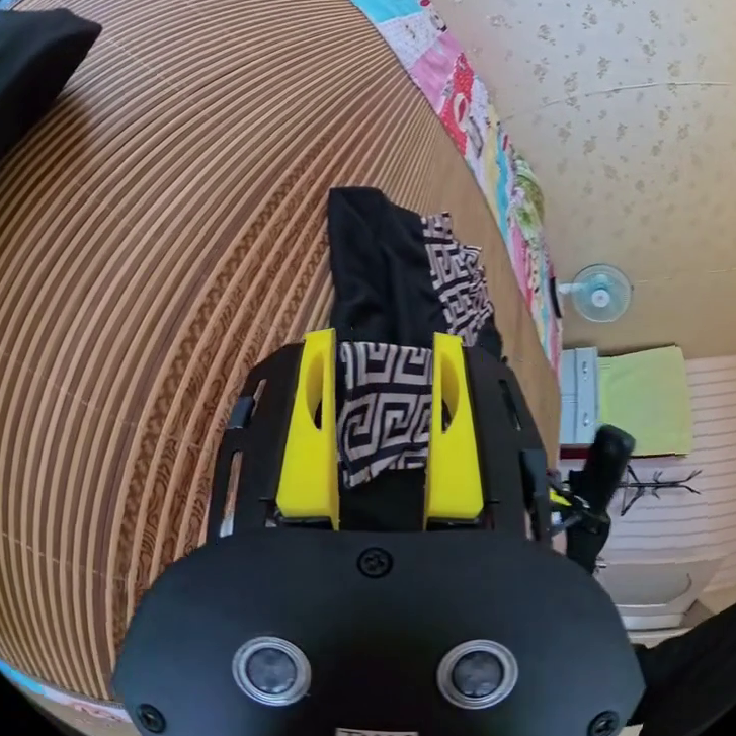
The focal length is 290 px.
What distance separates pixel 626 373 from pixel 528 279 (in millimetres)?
2028

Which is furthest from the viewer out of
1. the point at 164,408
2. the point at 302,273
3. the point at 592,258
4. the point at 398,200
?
the point at 592,258

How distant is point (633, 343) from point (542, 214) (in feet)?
6.253

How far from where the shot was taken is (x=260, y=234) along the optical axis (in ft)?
0.576

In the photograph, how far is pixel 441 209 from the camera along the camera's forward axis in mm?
384

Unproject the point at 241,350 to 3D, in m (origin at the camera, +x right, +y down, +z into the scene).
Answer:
(-0.079, -0.010, 0.169)

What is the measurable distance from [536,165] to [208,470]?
1.602m

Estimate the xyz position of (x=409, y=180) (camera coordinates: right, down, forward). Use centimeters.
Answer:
(5.2, -24.5, 32.1)

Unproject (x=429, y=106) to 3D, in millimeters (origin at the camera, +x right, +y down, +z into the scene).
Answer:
(109, -490, 388)

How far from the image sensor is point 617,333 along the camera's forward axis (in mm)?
1858

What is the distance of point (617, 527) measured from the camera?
1.675m

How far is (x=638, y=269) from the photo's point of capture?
4.092 feet

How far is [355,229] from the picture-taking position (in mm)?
228

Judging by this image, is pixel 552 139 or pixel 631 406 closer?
pixel 552 139

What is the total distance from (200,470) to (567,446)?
260.3 centimetres

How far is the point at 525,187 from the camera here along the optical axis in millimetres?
935

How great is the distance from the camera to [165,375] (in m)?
0.133

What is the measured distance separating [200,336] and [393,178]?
285 millimetres

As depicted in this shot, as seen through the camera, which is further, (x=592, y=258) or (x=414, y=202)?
(x=592, y=258)

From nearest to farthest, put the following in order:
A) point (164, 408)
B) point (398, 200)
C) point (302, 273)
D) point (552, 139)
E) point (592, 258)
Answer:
point (164, 408)
point (302, 273)
point (398, 200)
point (552, 139)
point (592, 258)

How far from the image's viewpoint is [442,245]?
1.079 feet

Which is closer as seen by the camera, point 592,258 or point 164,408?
point 164,408

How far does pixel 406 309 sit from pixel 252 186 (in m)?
0.167
